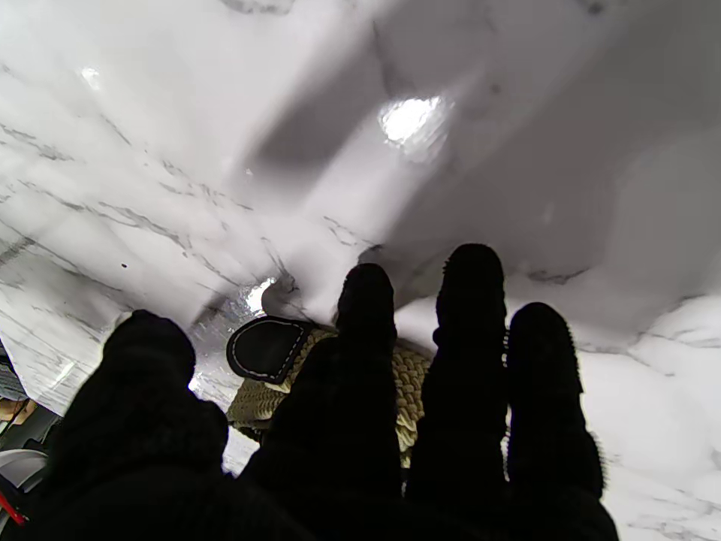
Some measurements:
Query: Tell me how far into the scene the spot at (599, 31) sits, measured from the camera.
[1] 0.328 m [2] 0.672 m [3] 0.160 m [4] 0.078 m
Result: [4]
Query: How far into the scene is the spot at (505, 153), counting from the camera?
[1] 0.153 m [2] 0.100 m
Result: [2]
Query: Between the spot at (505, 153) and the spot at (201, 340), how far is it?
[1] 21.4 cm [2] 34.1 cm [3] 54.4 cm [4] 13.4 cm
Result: [1]
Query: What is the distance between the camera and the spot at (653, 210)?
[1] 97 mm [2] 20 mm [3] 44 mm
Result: [1]
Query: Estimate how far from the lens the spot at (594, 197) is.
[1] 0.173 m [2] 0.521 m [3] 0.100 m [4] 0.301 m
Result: [3]
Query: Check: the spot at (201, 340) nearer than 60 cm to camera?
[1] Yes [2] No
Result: [1]
